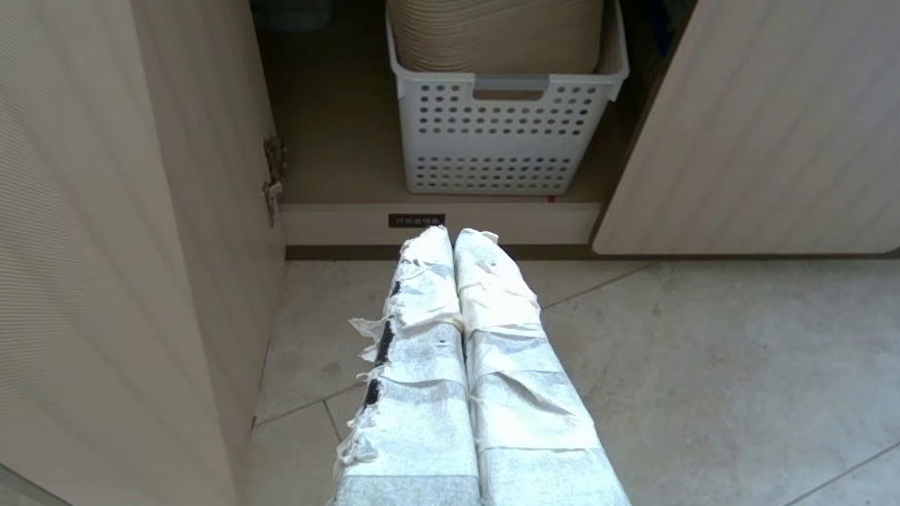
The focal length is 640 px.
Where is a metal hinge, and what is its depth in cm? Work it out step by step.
Position in the image: (274, 144)
Edges: (273, 226), (275, 135)
Apparent size = sqrt((275 - 273)^2 + (226 - 135)^2) = 91 px
True size ≈ 10.9 cm
Distance = focal length * true size / apparent size = 640 * 10.9 / 91 = 76.7 cm
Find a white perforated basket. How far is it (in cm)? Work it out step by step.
Position in the image: (496, 127)
Edges: (399, 111), (622, 81)
Apparent size = sqrt((622 - 399)^2 + (111 - 81)^2) = 225 px
True size ≈ 24.8 cm
Distance = focal length * true size / apparent size = 640 * 24.8 / 225 = 70.5 cm
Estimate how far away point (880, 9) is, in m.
0.536
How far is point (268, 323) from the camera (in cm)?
76.4
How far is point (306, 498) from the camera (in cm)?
71.3
